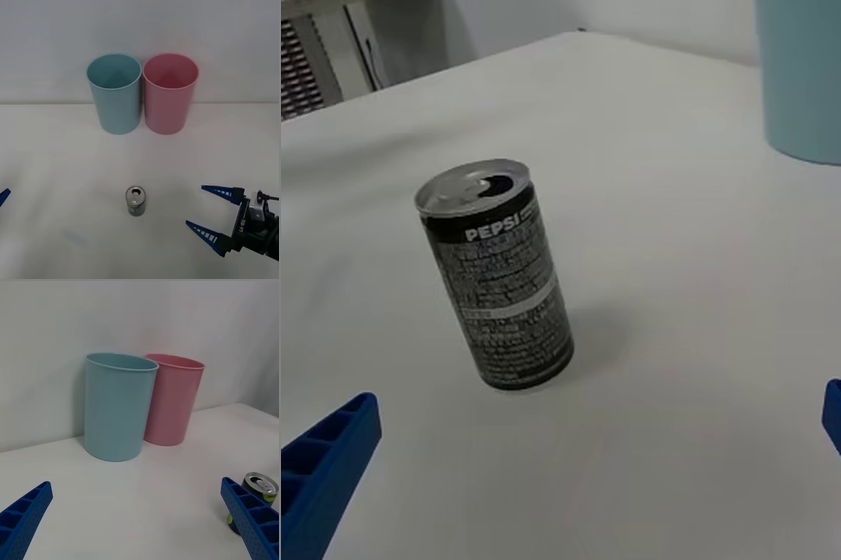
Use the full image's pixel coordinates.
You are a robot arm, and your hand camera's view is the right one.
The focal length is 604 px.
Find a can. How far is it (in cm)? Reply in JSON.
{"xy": [496, 277], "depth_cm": 25.9}
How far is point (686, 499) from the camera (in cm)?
23.0
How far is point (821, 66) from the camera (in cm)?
41.4
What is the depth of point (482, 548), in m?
0.23
